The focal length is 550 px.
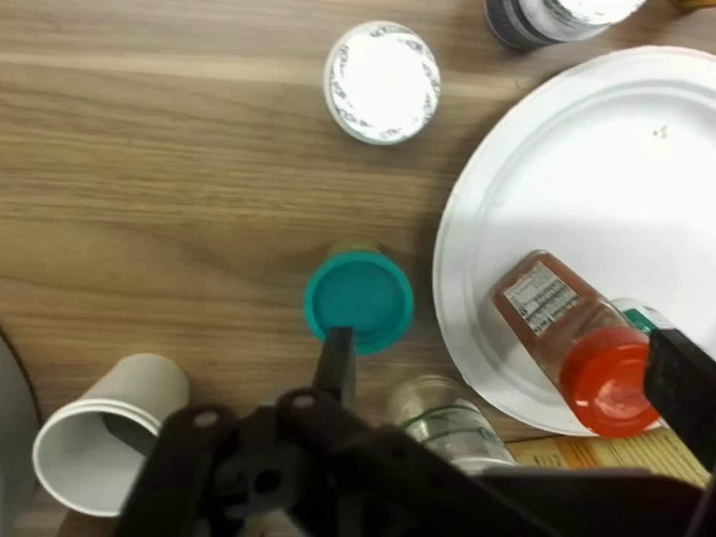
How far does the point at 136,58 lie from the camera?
10.57 inches

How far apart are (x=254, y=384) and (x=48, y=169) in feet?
0.51

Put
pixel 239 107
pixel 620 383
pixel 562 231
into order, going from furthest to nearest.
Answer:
pixel 562 231 > pixel 239 107 > pixel 620 383

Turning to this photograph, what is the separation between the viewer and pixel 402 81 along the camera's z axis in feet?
0.64

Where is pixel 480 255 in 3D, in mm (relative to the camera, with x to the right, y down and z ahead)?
(68, -7, 298)

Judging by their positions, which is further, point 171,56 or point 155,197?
point 155,197

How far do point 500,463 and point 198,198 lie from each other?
196 mm

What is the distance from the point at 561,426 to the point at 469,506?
0.27 m

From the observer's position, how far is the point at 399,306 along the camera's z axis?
256 mm

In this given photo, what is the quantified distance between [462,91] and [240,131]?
0.373 feet

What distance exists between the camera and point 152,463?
0.320 feet

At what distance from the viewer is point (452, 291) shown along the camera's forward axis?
0.29 metres

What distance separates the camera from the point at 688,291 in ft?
1.03

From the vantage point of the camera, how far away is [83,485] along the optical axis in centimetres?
27.5

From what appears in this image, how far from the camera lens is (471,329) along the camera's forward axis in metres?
0.30

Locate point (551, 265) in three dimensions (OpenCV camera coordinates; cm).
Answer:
(10.1, -0.2, 27.9)

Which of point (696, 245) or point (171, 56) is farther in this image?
point (696, 245)

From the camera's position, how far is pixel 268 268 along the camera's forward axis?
30.3 cm

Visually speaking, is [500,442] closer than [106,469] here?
Yes

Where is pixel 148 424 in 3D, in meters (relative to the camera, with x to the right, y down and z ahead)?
(-0.095, 0.071, 0.258)

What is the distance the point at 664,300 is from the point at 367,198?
0.19 meters

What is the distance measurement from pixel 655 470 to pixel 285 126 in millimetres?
280

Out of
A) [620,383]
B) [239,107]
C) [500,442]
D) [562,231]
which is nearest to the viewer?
[620,383]
